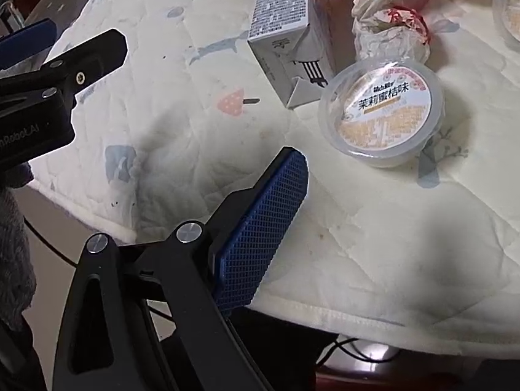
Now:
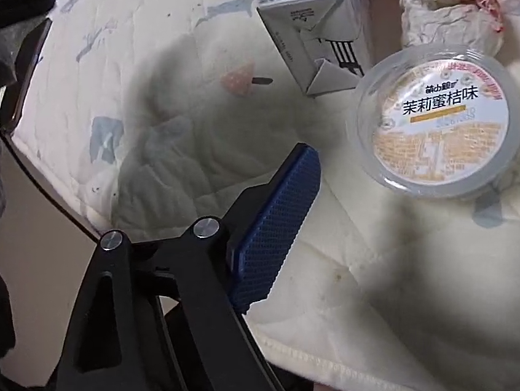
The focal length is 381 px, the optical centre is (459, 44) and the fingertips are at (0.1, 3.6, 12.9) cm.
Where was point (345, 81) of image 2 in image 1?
[316, 93]
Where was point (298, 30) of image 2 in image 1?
[278, 55]
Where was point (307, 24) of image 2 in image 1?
[284, 50]
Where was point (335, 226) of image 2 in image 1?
[316, 196]
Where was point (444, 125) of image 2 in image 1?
[387, 111]
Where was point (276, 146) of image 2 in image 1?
[268, 148]
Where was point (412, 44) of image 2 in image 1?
[362, 59]
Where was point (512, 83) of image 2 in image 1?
[436, 80]
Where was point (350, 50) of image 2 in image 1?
[317, 67]
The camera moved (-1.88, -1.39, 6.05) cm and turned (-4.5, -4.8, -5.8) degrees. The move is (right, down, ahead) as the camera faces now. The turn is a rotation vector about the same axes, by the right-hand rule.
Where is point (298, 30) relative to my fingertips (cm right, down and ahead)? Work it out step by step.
In image 1: (278, 55)
Lens distortion: large, but it mostly cancels out here
With the camera's turn undone = (278, 55) rotated by (4.5, 4.8, 5.8) degrees = (317, 9)
Shift in y = 9 - 30 = -21 px
Pixels from centre = 9 - 44 = -35 px
Depth = (focal length * move down - pixels from centre * move ahead) / shift = (381 * (-1.39) - (-35) * 6.05) / (-21) = (-529.59 - (-211.75)) / (-21) = -317.84 / (-21) = 15.1 cm
Right of the camera ≈ -6.8 cm
Down from the camera ≈ -0.6 cm
From the fingertips = (right, down, depth) - fingertips = (-6.8, -0.6, 15.1) - (0.1, 3.6, 12.9) = (-6.9, -4.2, 2.2) cm
If I closed now, would that point be between the fingertips? no
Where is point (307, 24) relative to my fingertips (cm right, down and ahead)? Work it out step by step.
In image 1: (284, 50)
Lens distortion: large, but it mostly cancels out here
With the camera's turn undone = (284, 50) rotated by (4.5, 4.8, 5.8) degrees = (322, 5)
Shift in y = 5 - 24 = -19 px
Pixels from centre = 5 - 44 = -39 px
Depth = (focal length * move down - pixels from centre * move ahead) / shift = (381 * (-1.39) - (-39) * 6.05) / (-19) = (-529.59 - (-235.95)) / (-19) = -293.64 / (-19) = 15.5 cm
Right of the camera ≈ -6.6 cm
Down from the camera ≈ -0.8 cm
From the fingertips = (right, down, depth) - fingertips = (-6.6, -0.8, 15.5) - (0.1, 3.6, 12.9) = (-6.7, -4.4, 2.6) cm
If I closed now, would that point be between the fingertips? no
